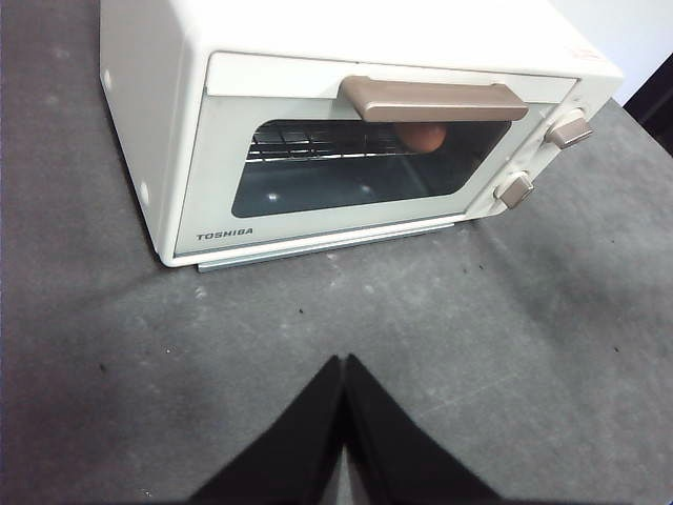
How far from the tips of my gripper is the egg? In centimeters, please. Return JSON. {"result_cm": 26.6}
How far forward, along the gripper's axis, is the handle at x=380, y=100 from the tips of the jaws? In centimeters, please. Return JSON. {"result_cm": 16.1}
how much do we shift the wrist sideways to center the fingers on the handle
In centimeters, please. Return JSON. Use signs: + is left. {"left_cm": -1.8}
